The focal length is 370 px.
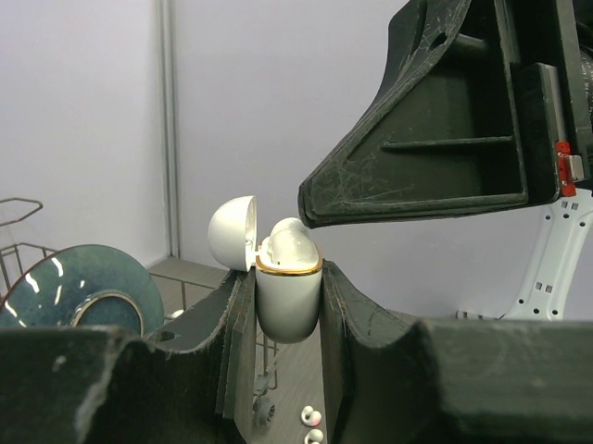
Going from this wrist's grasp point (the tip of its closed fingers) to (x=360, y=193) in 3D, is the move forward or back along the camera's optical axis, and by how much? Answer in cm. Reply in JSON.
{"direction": "back", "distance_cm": 2.9}

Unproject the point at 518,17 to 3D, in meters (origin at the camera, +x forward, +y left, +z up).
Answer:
(0.140, -0.086, 0.081)

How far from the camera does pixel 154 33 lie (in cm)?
81.1

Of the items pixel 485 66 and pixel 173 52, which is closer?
pixel 485 66

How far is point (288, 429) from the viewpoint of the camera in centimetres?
46.5

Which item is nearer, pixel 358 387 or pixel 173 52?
pixel 358 387

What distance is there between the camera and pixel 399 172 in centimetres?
12.7

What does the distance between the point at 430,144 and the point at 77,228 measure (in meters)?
0.762

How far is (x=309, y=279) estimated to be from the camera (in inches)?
4.59

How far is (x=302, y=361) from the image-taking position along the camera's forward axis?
1.948 ft

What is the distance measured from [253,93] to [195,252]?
44.1 centimetres

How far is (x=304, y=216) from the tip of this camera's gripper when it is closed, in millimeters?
38

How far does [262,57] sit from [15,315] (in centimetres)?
65.1

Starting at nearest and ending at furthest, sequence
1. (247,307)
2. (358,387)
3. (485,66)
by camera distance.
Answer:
(358,387) < (247,307) < (485,66)

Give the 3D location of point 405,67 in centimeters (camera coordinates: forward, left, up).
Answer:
(14.4, -4.3, 6.2)

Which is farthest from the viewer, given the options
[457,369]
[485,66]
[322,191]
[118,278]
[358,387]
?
[118,278]

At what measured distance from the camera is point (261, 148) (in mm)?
831

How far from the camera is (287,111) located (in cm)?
78.8

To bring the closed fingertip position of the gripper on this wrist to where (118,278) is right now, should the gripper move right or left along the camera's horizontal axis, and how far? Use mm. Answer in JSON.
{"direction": "left", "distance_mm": 213}

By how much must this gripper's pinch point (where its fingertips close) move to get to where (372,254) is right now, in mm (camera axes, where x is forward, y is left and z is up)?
(650, -169, -50)

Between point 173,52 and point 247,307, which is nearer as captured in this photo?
point 247,307

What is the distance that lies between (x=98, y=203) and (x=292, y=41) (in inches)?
20.71

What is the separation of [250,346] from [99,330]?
0.076m

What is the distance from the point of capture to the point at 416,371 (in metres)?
0.038

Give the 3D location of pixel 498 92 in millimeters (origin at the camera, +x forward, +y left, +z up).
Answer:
(135, -75, 49)

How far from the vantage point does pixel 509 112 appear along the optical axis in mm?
131

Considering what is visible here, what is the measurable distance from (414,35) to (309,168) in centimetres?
65.3
